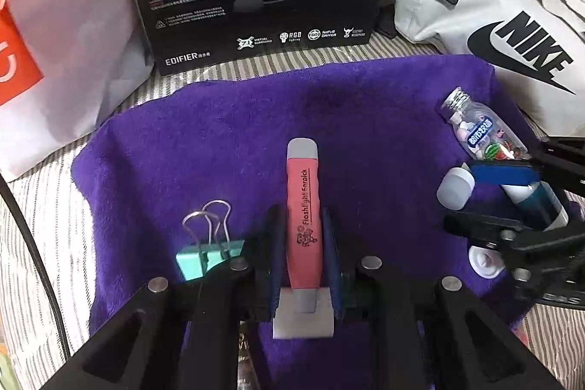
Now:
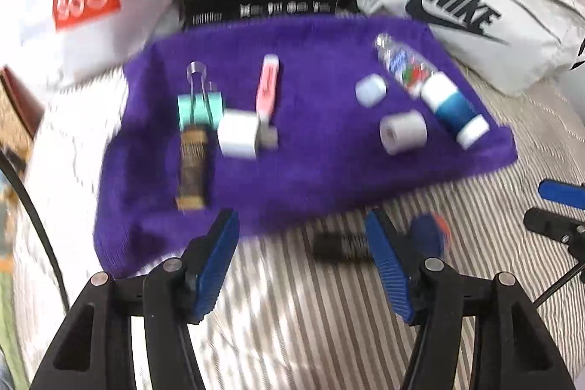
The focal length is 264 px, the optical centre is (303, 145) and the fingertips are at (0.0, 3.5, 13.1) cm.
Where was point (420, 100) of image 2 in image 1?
[501, 189]
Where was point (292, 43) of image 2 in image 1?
[330, 106]
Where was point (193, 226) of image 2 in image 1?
out of view
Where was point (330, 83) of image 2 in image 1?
[393, 174]
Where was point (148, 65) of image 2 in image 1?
[108, 168]
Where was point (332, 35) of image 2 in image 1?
[385, 90]
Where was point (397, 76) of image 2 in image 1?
[476, 154]
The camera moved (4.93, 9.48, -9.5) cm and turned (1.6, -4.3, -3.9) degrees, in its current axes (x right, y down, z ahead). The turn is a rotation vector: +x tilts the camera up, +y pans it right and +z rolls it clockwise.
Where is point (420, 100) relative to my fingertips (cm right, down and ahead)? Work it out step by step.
Match in image 1: (501, 189)
Lens distortion: too large to triangulate
Depth by eye ~ 25.9 cm
Right of the camera ~ 12.5 cm
Down from the camera ~ -4.8 cm
Offset = (right, down, depth) - fingertips = (12.5, -4.8, 25.9) - (0.0, 3.5, 13.1) = (12.5, -8.3, 12.8) cm
If I closed now, would that point be between the fingertips? no
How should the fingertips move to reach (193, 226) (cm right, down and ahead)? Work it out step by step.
Match in image 1: out of view, so can't triangulate
Depth by eye ~ 15.0 cm
Right of the camera ~ -6.9 cm
Down from the camera ~ 5.1 cm
Offset = (right, down, depth) - fingertips = (-6.9, 5.1, 15.0) - (0.0, 3.5, 13.1) = (-6.9, 1.6, 1.9) cm
If I closed now, would that point be between the fingertips? no
